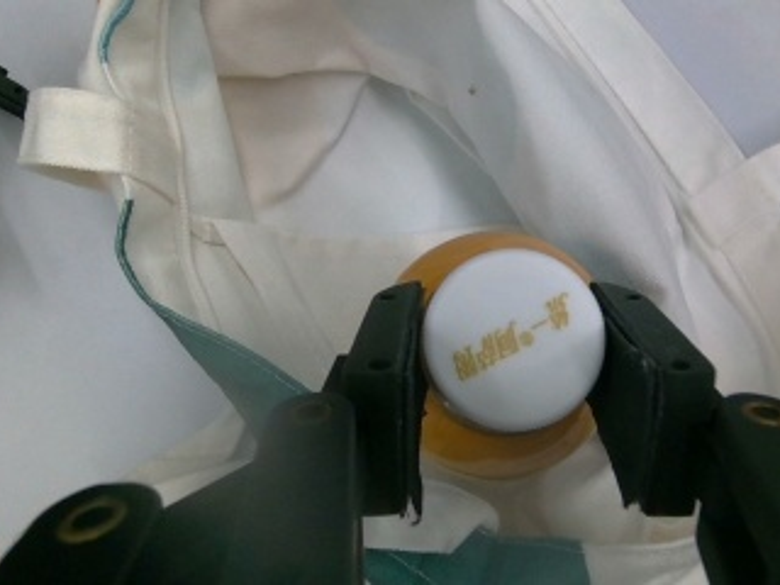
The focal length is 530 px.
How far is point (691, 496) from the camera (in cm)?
7.7
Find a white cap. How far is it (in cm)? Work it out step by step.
Position in the image: (513, 330)
Endpoints: (514, 249), (514, 430)
Apparent size = 430 - 249 = 181 px
Physical size ≈ 3.0 cm
Distance from the camera = focal length · physical size / apparent size = 530 · 3.0 / 181 = 8.8 cm
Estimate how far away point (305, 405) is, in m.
0.071
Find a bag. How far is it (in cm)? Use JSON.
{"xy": [308, 135], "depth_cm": 24.9}
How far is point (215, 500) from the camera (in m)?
0.062
